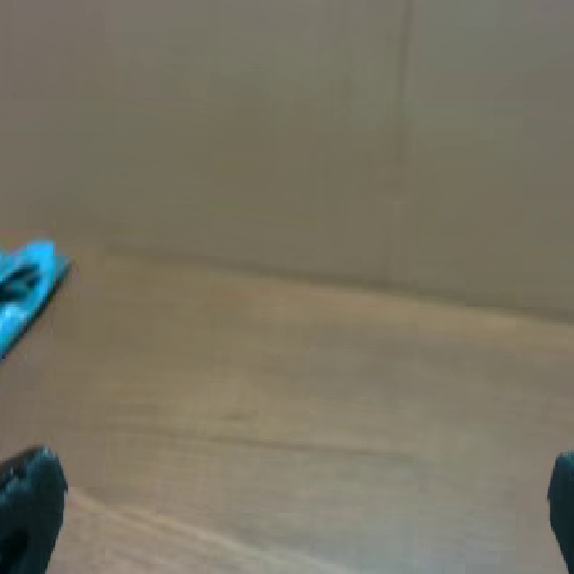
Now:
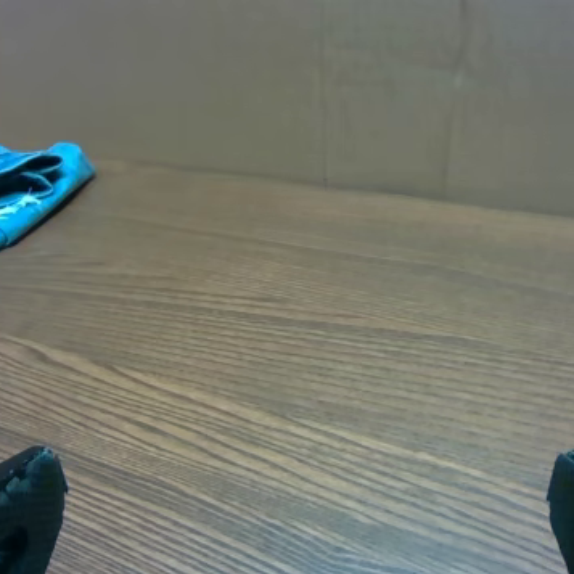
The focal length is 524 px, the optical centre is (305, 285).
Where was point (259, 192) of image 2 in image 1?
[226, 285]
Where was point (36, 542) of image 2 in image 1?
on the gripper
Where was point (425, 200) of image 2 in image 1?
[376, 291]
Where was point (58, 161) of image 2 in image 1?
[37, 267]
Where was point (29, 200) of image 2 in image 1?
[12, 311]
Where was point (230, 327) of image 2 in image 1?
[207, 450]
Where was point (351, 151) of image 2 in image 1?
[308, 248]
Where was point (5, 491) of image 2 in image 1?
on the gripper
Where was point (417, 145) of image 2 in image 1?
[367, 245]
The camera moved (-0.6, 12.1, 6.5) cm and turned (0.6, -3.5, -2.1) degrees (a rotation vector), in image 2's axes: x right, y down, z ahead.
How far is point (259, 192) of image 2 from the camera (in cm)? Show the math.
Same point in image 1: (226, 285)
Lens distortion: small
With the camera's turn undone = (226, 285) rotated by (-0.6, 3.5, 2.1) degrees = (258, 288)
Disparity in y = 288 - 192 = 96 px
Pixels from centre = 288 - 285 = 3 px
Depth = (focal length · move down - pixels from centre · move ahead) / disparity = (524 · 12.1 - 3 · 6.5) / 96 = (6340.4 - 19.5) / 96 = 6320.9 / 96 = 65.8 cm
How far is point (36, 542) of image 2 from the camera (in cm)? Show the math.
Same point in image 1: it moves with the camera, so can't triangulate
Estimated depth ≈ 8.6 cm
